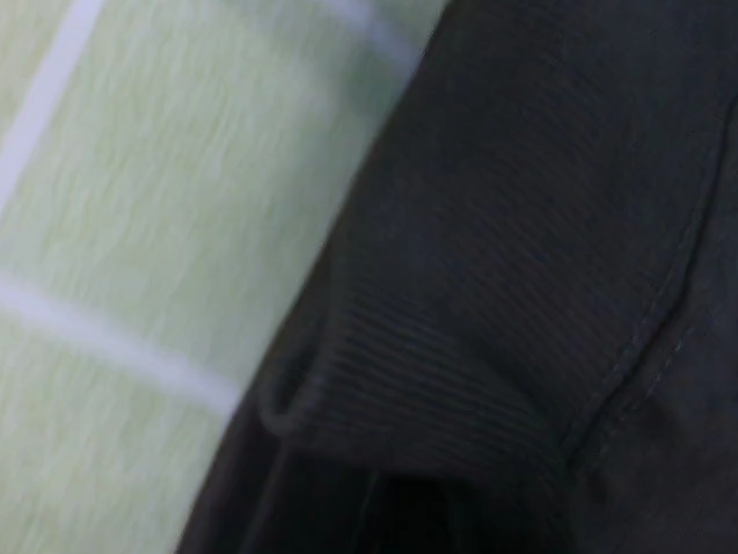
1. Depth to the ribbed cuff at pixel 505,307, please. Report lengths in m.
Seen from the camera, the ribbed cuff at pixel 505,307 lies at a depth of 0.117m.
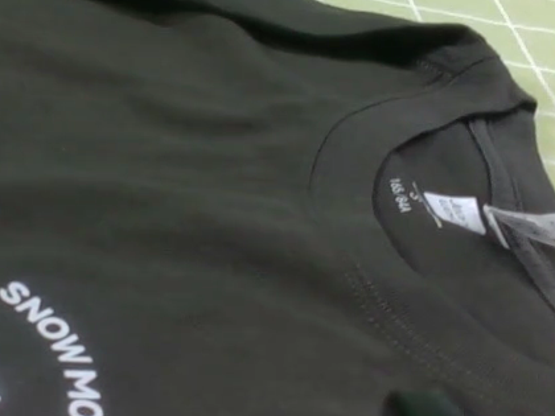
2. Depth to the collar at pixel 460,196, please. Report lengths in m.
Seen from the camera, the collar at pixel 460,196 lies at a depth of 0.454m.
